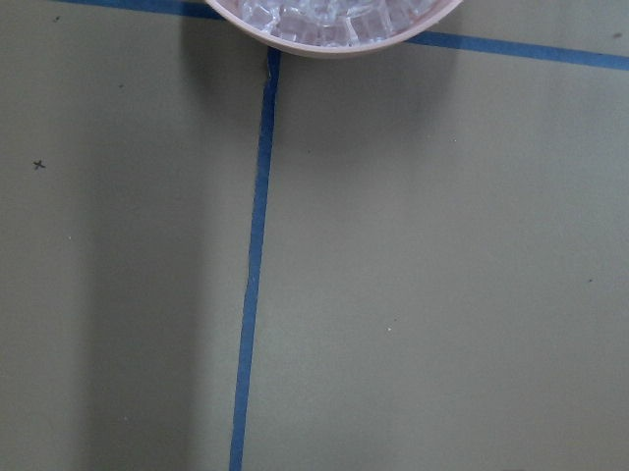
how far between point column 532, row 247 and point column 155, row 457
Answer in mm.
348
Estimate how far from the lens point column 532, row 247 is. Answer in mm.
367
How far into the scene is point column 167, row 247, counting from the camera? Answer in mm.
352
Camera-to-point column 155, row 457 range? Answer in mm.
366
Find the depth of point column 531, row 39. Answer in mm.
350
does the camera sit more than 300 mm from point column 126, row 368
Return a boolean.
true
